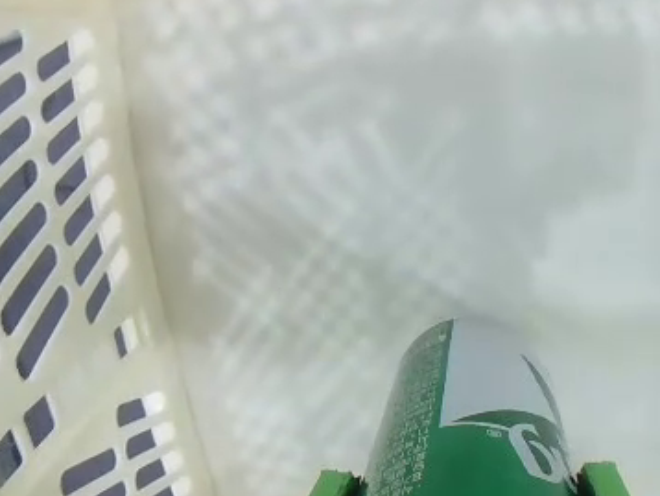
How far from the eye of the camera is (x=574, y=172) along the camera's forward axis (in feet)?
0.645

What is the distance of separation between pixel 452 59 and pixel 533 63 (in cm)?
2.4

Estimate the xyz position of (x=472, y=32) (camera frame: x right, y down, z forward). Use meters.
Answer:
(0.041, -0.065, 0.191)

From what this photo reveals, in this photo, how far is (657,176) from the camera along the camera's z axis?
0.629 ft

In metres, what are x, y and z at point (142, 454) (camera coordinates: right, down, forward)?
(-0.062, 0.065, 0.204)

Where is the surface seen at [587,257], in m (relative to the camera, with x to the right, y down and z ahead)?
(0.081, 0.002, 0.202)

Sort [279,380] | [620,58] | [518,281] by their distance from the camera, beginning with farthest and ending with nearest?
[279,380]
[518,281]
[620,58]

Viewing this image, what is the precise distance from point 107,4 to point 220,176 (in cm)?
6.8

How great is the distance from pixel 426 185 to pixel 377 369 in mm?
65

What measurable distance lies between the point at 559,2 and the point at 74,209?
15.3cm

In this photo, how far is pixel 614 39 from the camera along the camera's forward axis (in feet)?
0.602

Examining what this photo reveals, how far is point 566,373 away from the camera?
0.213 metres

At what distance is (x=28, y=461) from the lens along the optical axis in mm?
147

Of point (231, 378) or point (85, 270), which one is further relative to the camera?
point (231, 378)

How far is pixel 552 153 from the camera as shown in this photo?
0.644 ft

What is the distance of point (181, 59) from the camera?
20.6cm

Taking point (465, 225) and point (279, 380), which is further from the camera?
point (279, 380)

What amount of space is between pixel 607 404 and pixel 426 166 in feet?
0.341

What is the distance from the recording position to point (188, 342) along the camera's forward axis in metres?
0.231

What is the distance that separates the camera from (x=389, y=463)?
135 millimetres

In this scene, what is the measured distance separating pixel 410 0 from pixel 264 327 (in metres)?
0.116

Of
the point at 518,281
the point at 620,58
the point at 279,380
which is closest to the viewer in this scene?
the point at 620,58

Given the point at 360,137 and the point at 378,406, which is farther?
the point at 378,406
